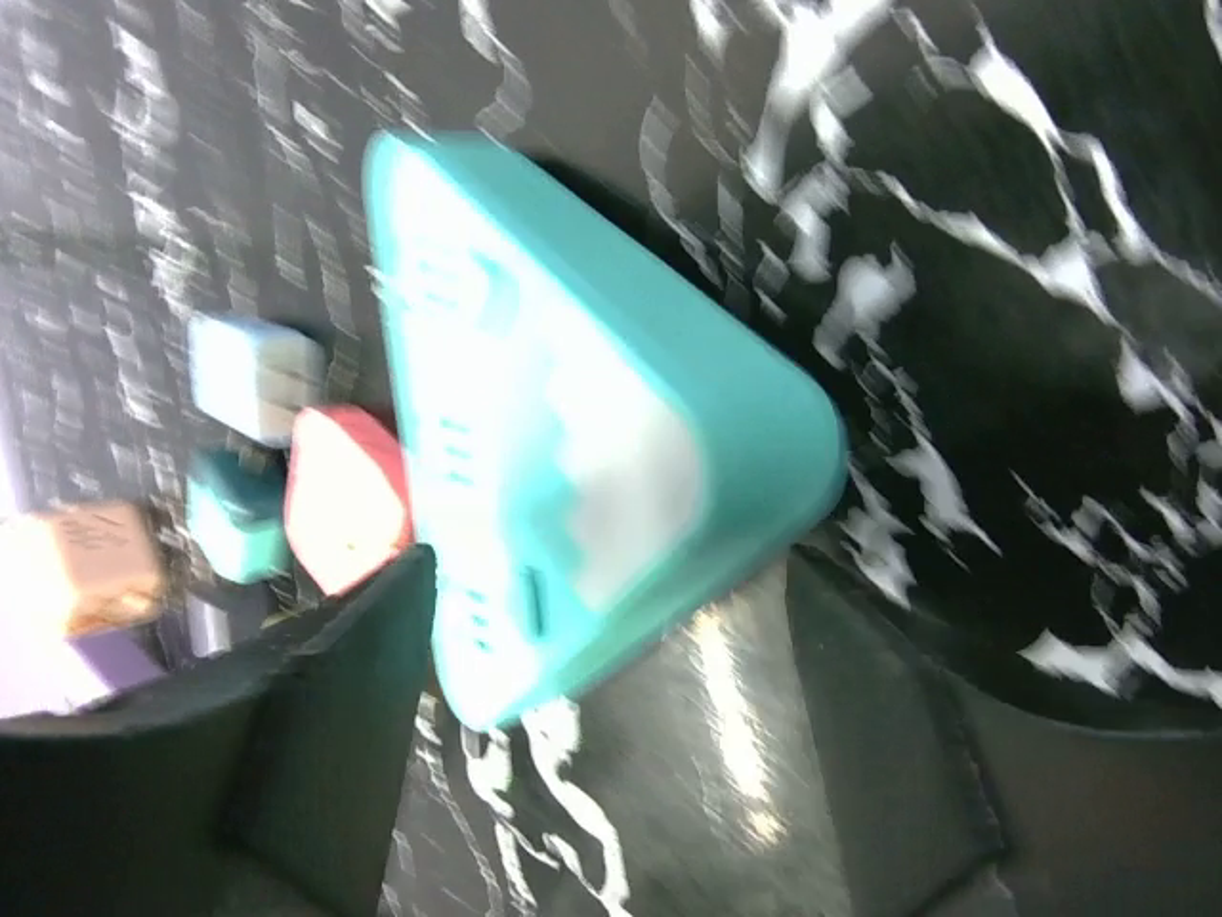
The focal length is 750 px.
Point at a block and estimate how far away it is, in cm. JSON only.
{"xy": [256, 371], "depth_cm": 27.1}
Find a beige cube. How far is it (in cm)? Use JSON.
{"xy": [86, 574], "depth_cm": 42.3}
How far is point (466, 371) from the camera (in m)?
0.160
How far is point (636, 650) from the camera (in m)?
0.197
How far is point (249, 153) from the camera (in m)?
0.294
